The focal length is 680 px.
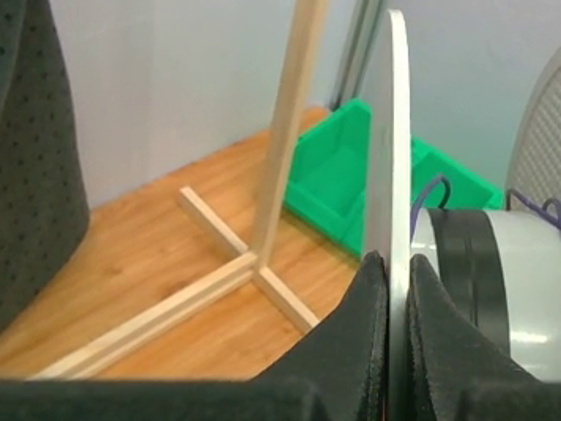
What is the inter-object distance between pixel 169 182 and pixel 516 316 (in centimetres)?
74.3

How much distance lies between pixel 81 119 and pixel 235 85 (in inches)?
8.25

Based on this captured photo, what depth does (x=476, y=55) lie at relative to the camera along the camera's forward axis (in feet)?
2.776

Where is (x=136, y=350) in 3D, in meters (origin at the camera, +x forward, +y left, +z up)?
(0.719, 0.139, -0.139)

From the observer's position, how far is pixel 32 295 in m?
0.684

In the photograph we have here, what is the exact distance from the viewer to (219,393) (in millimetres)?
36

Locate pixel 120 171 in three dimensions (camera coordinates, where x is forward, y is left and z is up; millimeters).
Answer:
(825, 179, 46)

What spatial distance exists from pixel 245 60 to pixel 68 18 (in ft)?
0.831

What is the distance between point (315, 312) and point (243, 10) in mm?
354

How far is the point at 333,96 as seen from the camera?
3.417 ft

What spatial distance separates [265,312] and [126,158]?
0.239 meters

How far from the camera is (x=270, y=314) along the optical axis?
0.768 metres

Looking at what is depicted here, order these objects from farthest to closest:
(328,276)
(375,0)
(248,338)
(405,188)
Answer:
1. (375,0)
2. (328,276)
3. (248,338)
4. (405,188)

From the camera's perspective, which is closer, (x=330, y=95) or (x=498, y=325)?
(x=498, y=325)

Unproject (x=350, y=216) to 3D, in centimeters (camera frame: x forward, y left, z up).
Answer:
(81.4, -8.5, -0.7)

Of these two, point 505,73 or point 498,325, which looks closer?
point 498,325

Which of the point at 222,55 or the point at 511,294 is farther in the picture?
the point at 222,55

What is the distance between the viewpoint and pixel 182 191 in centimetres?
84.6

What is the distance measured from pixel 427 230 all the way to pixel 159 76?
2.065 ft

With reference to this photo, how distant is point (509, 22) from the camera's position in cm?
79.0

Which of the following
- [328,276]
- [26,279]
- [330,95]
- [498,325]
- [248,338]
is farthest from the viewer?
[330,95]

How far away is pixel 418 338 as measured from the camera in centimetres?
9.5

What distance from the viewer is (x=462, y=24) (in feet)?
2.763
